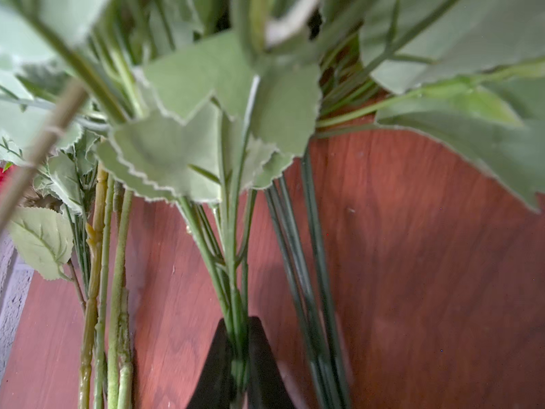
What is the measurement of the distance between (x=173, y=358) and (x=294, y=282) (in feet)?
0.31

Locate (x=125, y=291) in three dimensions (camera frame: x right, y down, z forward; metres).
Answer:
(-0.108, 0.059, 0.154)

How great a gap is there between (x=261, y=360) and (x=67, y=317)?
271 millimetres

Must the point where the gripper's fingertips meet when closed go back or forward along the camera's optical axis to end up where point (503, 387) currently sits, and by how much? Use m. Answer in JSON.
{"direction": "back", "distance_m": 0.020}

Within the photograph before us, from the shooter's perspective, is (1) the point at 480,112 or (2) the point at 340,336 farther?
(2) the point at 340,336

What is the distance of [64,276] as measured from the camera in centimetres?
19.9

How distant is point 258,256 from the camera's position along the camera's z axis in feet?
0.39

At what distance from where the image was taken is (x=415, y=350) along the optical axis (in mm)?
83

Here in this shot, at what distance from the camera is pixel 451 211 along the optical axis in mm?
86

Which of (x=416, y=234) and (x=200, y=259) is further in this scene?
(x=200, y=259)

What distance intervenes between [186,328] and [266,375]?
0.09 m

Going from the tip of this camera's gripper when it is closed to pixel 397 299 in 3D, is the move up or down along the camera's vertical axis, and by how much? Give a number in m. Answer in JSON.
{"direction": "up", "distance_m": 0.018}

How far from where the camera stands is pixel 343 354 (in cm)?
9.3

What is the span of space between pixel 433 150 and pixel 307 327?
0.08m

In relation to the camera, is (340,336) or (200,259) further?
(200,259)

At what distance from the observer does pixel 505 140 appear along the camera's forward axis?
71 mm

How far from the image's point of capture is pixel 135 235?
0.589 feet

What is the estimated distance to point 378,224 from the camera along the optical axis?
9.5 cm

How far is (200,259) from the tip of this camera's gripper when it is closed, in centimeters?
5.5

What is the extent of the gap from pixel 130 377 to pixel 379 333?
156mm

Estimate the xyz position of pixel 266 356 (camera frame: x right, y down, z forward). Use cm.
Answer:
(-0.3, 4.4, 7.3)

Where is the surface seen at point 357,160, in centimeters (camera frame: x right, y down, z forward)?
(3.5, -1.8, 10.3)

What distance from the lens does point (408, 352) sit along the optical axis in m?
0.08

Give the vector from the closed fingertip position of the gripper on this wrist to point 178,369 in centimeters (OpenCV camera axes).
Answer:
(-4.0, 4.2, 3.6)

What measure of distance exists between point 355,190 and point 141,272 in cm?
15.9
